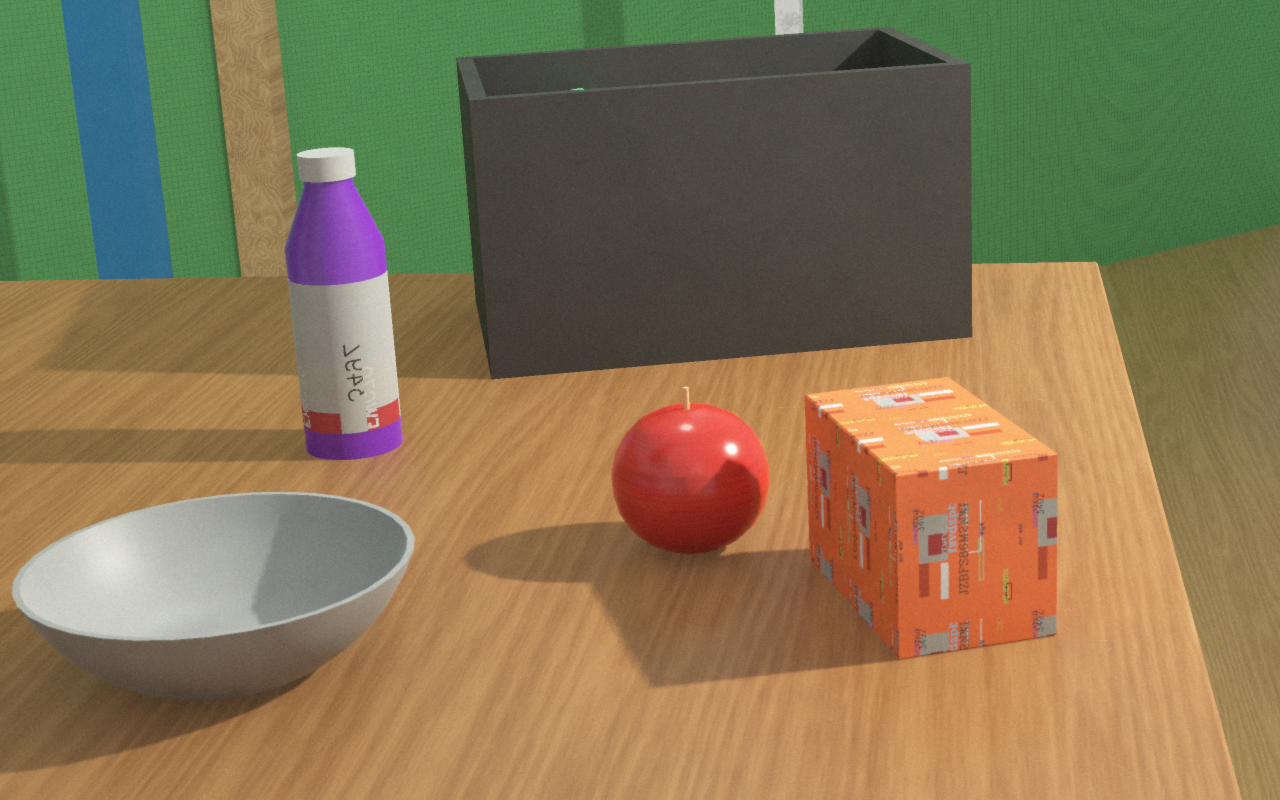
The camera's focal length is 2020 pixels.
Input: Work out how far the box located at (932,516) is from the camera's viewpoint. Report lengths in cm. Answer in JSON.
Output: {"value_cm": 79.8}
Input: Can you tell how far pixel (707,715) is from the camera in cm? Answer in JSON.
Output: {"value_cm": 77.5}
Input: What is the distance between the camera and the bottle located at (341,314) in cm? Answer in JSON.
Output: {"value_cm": 107.2}
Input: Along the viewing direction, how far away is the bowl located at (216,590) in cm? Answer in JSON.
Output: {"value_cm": 89.4}
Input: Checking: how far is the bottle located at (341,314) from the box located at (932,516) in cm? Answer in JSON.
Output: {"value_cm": 39.8}
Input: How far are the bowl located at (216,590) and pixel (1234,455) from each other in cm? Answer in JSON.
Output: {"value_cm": 300.2}
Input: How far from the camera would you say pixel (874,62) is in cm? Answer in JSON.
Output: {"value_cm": 139.5}
